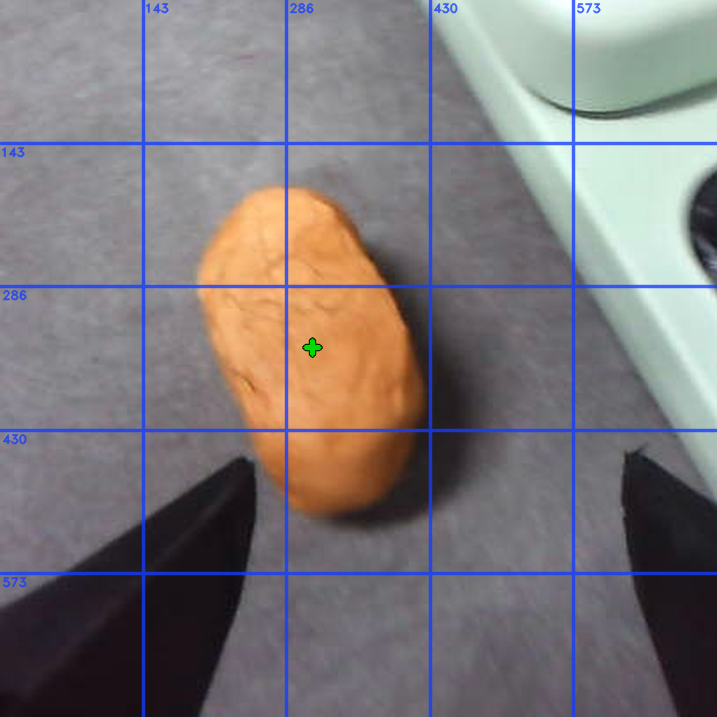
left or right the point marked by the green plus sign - left
